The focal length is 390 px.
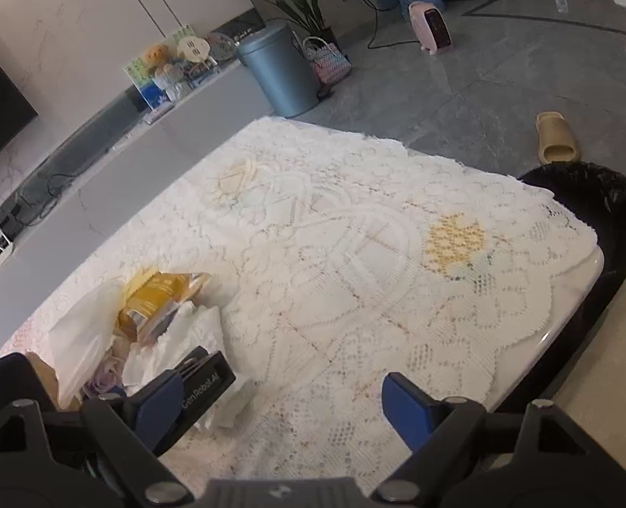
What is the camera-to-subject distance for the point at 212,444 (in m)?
0.244

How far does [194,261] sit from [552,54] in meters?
1.543

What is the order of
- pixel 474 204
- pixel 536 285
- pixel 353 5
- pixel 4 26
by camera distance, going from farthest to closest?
pixel 353 5 → pixel 4 26 → pixel 474 204 → pixel 536 285

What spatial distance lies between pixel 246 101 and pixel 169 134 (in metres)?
0.369

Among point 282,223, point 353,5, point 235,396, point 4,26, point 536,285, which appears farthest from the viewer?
point 353,5

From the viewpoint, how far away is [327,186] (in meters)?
0.399

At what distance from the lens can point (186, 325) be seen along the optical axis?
11.69 inches

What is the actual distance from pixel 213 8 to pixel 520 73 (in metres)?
1.399

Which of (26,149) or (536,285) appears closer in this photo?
(536,285)

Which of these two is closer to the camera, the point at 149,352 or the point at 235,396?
the point at 235,396

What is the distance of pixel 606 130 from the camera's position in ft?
2.700

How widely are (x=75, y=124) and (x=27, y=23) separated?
1.885 ft

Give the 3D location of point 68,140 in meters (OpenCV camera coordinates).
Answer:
(-1.108, -0.548, 1.528)

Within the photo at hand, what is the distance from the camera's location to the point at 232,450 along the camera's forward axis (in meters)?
0.235

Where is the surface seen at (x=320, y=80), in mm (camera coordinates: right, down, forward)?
(44, -781, 1664)

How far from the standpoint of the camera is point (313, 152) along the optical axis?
0.465m

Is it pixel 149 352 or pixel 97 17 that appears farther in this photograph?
pixel 97 17

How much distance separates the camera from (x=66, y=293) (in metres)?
0.519

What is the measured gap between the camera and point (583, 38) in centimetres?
120.8

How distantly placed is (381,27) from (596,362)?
2381mm

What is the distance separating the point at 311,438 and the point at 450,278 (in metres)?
0.139

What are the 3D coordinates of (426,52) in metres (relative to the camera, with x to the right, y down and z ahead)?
(0.524, -0.921, 1.595)

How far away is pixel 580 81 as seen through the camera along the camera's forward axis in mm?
1012
